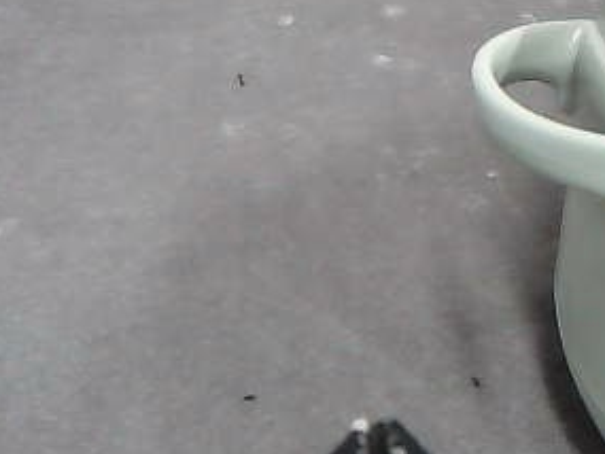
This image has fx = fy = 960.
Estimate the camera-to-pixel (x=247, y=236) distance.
About 0.385 meters from the camera.
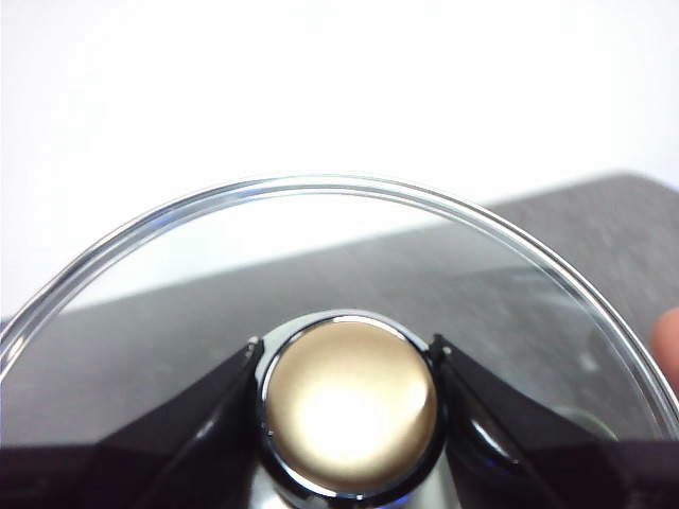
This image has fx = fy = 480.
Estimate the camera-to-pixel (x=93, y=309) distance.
About 0.743 meters from the camera.
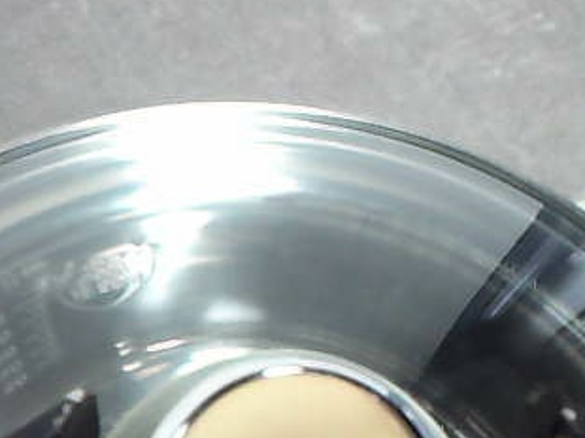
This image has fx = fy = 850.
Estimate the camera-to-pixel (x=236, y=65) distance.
About 0.423 meters from the camera.
